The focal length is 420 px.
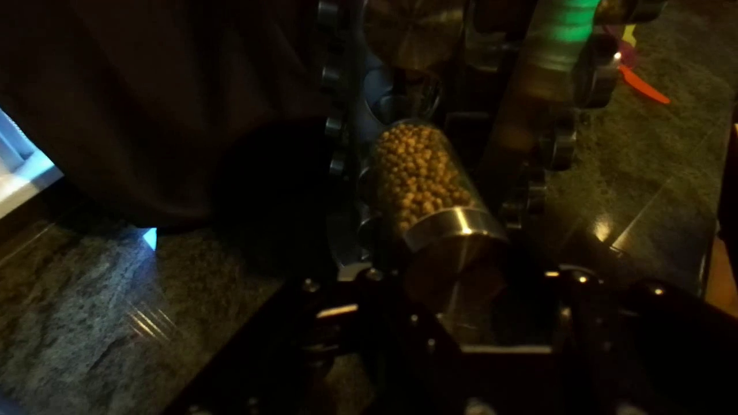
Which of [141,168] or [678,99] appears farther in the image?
[678,99]

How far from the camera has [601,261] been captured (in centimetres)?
45.7

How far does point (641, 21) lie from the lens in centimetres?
22.6

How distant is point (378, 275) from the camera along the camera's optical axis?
12.5 centimetres

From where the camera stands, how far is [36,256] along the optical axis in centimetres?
44.6

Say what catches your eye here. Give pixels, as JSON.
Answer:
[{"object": "tilted glass jar", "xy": [424, 173]}]

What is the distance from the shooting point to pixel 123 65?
380 mm

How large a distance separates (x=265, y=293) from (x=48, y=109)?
9.54 inches

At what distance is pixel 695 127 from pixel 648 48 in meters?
0.194

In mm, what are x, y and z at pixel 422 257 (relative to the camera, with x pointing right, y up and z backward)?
(17, -17, -144)

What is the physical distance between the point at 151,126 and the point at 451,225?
1.225ft

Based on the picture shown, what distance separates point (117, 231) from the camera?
463 mm

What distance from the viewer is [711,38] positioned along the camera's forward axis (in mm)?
729

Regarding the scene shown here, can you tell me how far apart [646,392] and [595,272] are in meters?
0.422

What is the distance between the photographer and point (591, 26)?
0.728 ft

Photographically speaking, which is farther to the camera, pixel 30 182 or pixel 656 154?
pixel 656 154

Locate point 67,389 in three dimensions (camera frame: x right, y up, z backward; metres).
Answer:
(-0.268, -0.159, -0.372)

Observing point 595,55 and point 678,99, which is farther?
point 678,99
